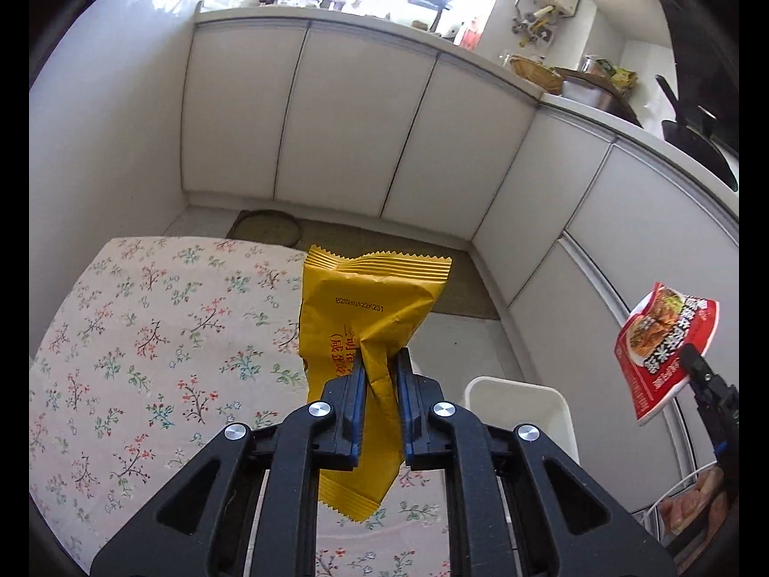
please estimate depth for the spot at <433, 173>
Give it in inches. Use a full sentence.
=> Seen from the camera, the spot at <433, 173> lies at a depth of 34.8 inches.
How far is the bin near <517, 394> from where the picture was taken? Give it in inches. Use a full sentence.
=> The camera sees the bin near <517, 394> at a depth of 15.5 inches.
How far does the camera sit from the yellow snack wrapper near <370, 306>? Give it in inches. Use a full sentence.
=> The depth of the yellow snack wrapper near <370, 306> is 4.1 inches.
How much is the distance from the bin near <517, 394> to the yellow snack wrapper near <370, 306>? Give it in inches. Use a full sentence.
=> From the bin near <517, 394> to the yellow snack wrapper near <370, 306> it is 15.9 inches.
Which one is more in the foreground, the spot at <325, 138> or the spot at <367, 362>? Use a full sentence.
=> From the camera's viewpoint, the closer of the spot at <325, 138> and the spot at <367, 362> is the spot at <367, 362>.
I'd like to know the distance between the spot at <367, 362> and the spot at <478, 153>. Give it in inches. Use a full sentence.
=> Between the spot at <367, 362> and the spot at <478, 153>, the distance is 37.5 inches.
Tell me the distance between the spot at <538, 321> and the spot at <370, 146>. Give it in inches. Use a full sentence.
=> Taking depth into account, the spot at <538, 321> and the spot at <370, 146> are 29.2 inches apart.
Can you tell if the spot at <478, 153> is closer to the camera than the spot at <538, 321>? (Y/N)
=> N.
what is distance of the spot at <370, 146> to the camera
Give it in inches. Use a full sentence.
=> The distance between the lens and the spot at <370, 146> is 31.6 inches.
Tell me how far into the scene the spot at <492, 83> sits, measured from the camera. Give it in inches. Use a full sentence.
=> In camera coordinates, the spot at <492, 83> has a depth of 25.5 inches.
